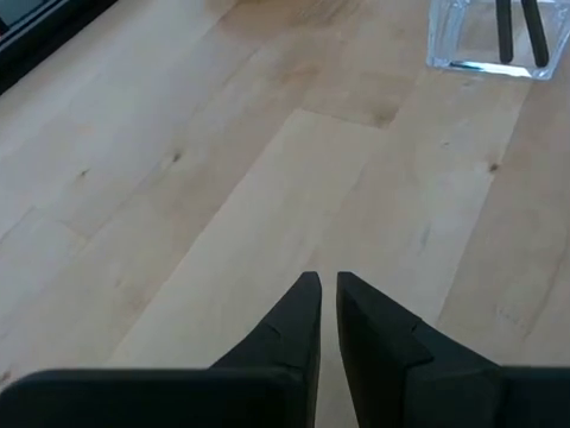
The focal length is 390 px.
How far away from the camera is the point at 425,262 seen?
0.14 m

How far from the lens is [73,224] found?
0.18m

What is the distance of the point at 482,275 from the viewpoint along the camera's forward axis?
0.424 ft

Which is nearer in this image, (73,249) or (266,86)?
(73,249)

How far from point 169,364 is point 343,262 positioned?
0.07 meters

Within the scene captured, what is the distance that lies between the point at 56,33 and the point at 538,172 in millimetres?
329

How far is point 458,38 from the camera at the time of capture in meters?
0.20

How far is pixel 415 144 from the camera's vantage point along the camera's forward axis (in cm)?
16.7

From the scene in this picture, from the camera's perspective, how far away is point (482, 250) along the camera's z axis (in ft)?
0.44

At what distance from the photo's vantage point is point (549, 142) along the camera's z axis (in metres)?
0.15

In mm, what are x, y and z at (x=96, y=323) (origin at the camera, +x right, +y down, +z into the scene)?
(-74, 43, 150)

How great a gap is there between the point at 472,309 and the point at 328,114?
0.11 metres

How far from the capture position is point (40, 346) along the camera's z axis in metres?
0.15

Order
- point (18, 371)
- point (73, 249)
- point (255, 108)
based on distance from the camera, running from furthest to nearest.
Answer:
point (255, 108), point (73, 249), point (18, 371)

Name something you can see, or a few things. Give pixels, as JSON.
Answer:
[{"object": "clear container", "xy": [493, 35]}]

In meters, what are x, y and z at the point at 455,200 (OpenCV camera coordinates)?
(0.066, -0.005, 0.148)

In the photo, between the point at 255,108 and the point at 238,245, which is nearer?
the point at 238,245

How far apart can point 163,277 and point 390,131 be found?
4.61 inches
